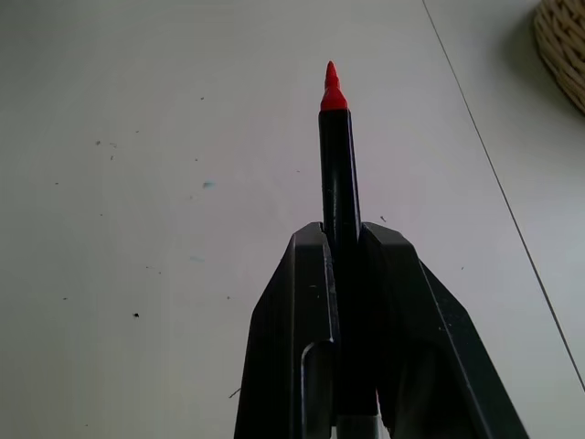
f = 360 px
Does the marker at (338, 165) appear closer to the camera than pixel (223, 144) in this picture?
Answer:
Yes
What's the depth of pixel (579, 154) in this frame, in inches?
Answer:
12.6 in
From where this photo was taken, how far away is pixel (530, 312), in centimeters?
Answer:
22.7 cm
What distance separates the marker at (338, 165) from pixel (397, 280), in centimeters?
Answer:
3.9 cm
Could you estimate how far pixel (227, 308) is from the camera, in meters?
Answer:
0.168 m
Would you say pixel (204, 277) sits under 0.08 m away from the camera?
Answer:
No
